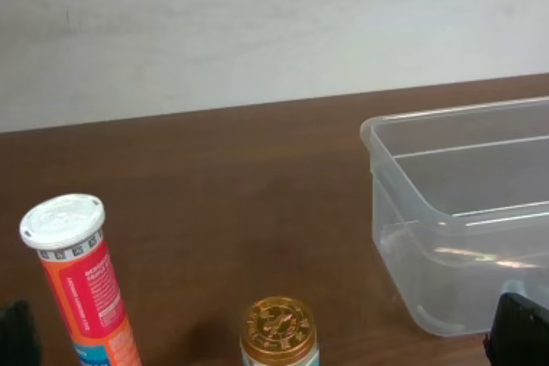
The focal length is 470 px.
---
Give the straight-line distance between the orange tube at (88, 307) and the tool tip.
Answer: 14.2 cm
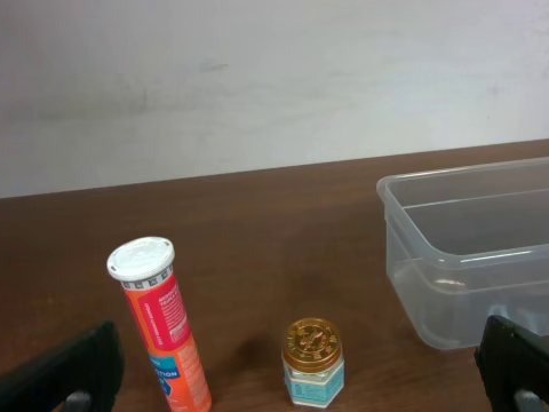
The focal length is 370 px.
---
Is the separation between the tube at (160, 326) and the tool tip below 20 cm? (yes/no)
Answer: yes
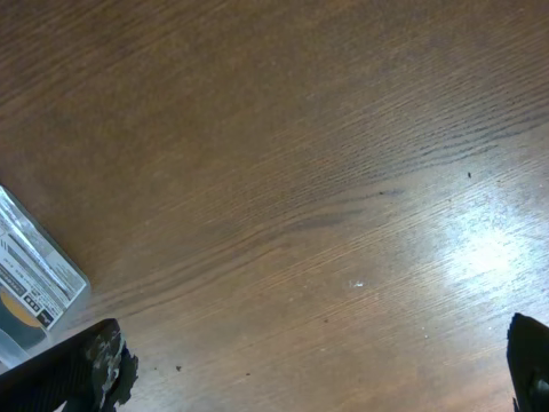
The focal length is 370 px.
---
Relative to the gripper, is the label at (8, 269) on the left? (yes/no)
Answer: yes
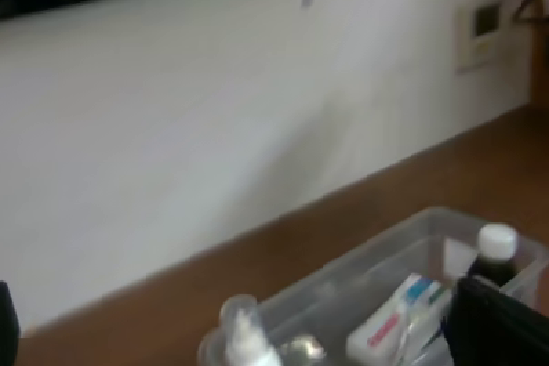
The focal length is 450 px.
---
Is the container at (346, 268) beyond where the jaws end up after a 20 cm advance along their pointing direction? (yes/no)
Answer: yes
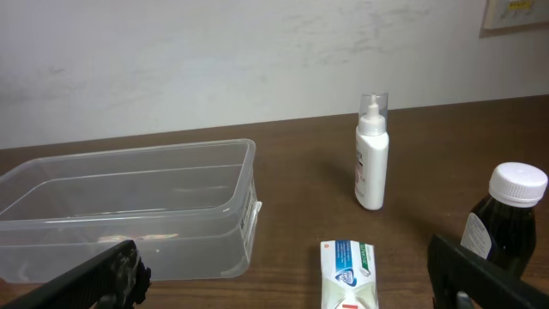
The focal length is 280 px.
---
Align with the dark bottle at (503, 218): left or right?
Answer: right
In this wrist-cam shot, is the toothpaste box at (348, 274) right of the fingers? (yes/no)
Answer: yes
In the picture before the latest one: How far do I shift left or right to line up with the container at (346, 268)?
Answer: right 11.4 cm
